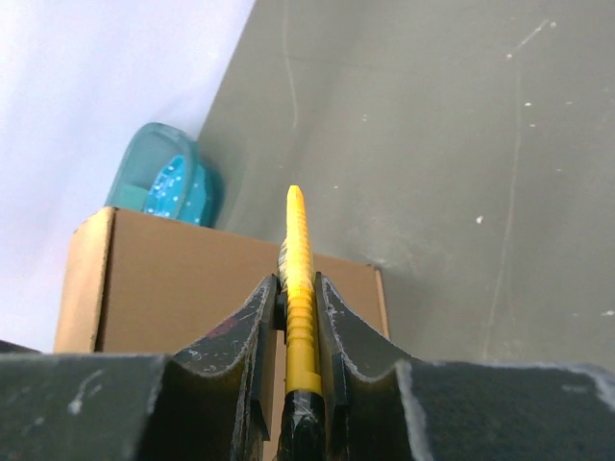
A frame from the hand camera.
Give the depth of the surface at 482,109 relative to the camera. Round it. Use a full sentence.
In this image, the depth of the surface at 482,109 is roughly 35 centimetres.

camera-to-surface at 112,126 minus camera-to-surface at 320,173? Round it. Use a full sentence.
Measured from the camera, the surface at 112,126 sits behind the surface at 320,173 by 17 centimetres.

Find the depth of the surface at 393,25. Round it. Use a full sentence.
From where the picture was taken, the surface at 393,25 is about 44 centimetres away.

please estimate depth for the surface at 283,42
Round it. Use a full sentence.
The surface at 283,42 sits 57 centimetres from the camera.

The surface at 366,315 is how far from the camera? Round it. Use a full sentence.
In this image, the depth of the surface at 366,315 is roughly 35 centimetres.

Compute the depth of the surface at 197,36 in camera coordinates. Round it. Use a full sentence.
The camera sees the surface at 197,36 at a depth of 66 centimetres.

Say how far the surface at 320,173 is from the surface at 482,109. Round it. Use a full sentence.
In the real scene, the surface at 320,173 and the surface at 482,109 are separated by 19 centimetres, point to point.

